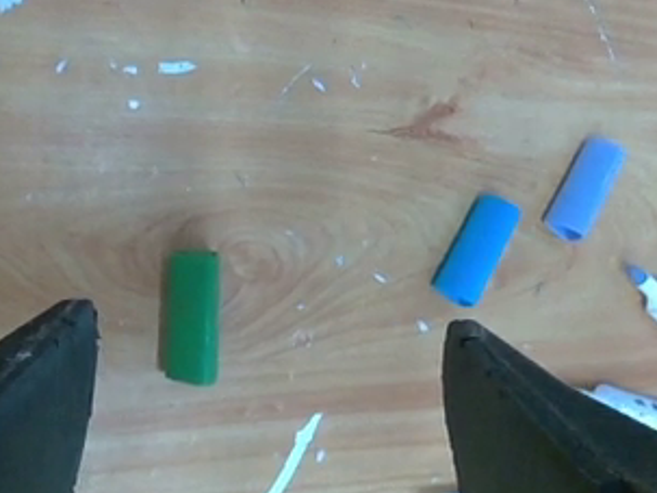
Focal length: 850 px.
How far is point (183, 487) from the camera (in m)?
0.209
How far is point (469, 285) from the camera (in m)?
0.231
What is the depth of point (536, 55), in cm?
24.6
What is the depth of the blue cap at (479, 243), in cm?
23.7
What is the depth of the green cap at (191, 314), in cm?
20.0
